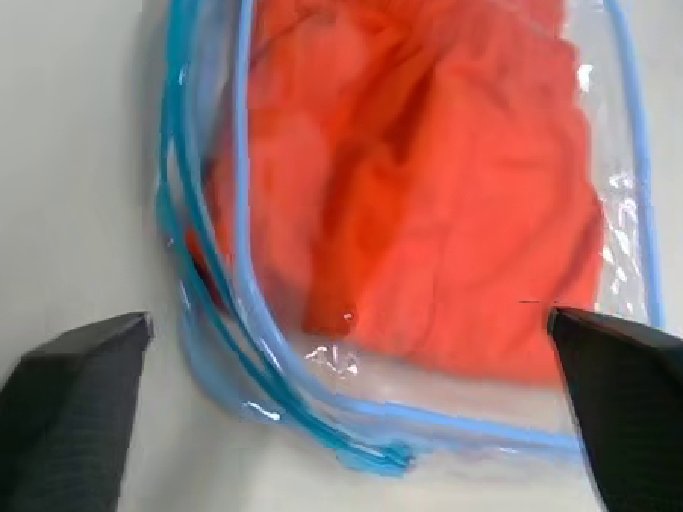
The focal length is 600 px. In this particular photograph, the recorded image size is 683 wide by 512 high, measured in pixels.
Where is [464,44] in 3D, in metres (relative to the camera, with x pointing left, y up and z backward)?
(-0.044, 0.076, -0.218)

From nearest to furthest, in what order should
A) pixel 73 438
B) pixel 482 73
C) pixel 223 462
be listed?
pixel 73 438, pixel 223 462, pixel 482 73

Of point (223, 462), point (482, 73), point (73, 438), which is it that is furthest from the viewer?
point (482, 73)

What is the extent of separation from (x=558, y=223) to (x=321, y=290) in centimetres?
10.5

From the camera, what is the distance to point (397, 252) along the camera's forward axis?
0.17m

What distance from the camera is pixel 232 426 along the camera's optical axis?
0.16 meters

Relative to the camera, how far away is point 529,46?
243 millimetres

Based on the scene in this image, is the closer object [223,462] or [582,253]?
[223,462]

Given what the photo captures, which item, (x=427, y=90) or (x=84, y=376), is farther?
(x=427, y=90)

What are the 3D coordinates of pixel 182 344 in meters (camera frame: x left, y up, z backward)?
(0.043, -0.024, -0.161)

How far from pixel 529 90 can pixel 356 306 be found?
12.4cm

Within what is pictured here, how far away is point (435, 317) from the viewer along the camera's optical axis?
6.98 inches

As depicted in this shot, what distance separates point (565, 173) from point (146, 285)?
156 millimetres

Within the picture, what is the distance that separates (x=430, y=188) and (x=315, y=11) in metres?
0.08

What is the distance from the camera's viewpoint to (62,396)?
0.216 feet

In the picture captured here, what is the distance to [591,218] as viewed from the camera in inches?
9.17

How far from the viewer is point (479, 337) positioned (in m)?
0.18

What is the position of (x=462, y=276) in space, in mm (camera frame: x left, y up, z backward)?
(-38, -6, -187)

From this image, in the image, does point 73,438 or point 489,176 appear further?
point 489,176

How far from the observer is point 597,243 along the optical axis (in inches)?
9.19

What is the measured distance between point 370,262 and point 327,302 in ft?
0.05

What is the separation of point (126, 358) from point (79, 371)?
18 millimetres

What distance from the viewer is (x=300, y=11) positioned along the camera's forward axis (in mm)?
206
